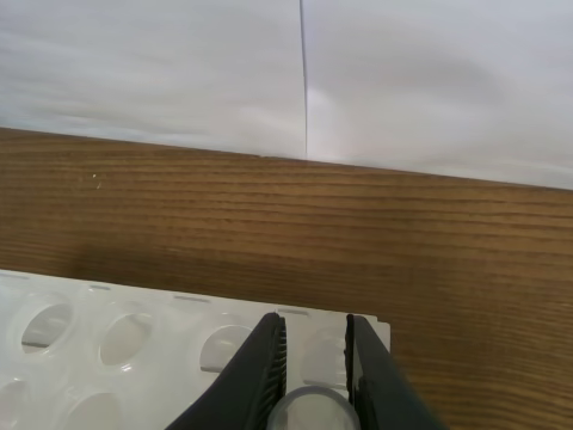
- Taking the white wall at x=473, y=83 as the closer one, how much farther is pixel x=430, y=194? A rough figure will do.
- 0.04m.
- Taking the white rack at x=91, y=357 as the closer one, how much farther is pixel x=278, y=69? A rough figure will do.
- 0.11m.
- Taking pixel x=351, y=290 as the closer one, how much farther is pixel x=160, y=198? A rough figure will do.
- 0.05m.
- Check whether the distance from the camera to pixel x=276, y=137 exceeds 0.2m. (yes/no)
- Yes.
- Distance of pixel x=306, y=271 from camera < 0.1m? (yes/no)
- No.
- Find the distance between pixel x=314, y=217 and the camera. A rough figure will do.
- 0.25m.
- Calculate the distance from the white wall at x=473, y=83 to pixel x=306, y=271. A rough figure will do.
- 0.14m.
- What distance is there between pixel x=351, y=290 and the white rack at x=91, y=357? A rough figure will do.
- 0.13m.
